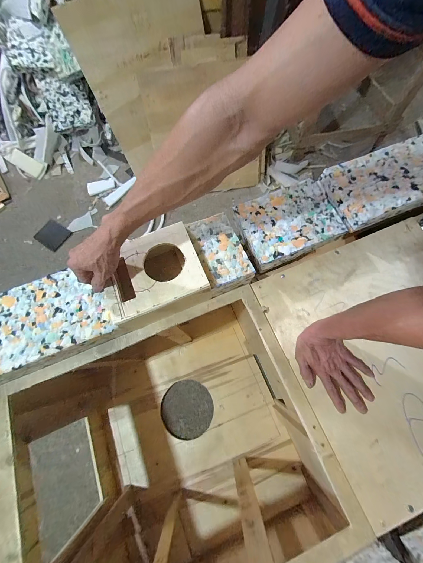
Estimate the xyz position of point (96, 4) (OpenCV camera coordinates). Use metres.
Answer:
(-0.449, -1.082, 0.847)

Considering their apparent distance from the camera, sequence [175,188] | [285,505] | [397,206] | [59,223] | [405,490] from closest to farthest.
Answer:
[175,188] → [405,490] → [397,206] → [285,505] → [59,223]

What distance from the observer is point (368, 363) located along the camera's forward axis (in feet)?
1.56

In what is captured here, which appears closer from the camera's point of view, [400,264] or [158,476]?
[400,264]

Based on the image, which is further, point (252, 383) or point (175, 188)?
point (252, 383)

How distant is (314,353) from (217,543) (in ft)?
2.65

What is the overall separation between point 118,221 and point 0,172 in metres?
1.74

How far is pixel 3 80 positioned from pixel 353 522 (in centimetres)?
238.4

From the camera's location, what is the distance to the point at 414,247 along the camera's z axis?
1.809 feet

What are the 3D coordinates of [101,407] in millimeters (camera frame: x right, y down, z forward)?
(-421, 484, 834)

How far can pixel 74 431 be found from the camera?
0.84m

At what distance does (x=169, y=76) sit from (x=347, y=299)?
3.787 ft

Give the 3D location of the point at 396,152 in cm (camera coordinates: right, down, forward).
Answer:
(46.6, -32.6, 54.8)

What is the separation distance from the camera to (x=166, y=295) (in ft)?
1.42

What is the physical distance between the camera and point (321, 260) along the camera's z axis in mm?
554

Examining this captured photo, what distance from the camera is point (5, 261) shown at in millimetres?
1178

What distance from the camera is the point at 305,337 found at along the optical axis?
0.46 m

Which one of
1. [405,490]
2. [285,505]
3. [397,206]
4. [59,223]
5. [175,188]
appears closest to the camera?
[175,188]

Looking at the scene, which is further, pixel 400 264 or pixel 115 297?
pixel 400 264

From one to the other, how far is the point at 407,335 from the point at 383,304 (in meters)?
0.05

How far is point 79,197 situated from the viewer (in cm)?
130.8

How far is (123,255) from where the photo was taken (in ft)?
1.53

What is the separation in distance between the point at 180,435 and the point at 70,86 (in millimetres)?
1912
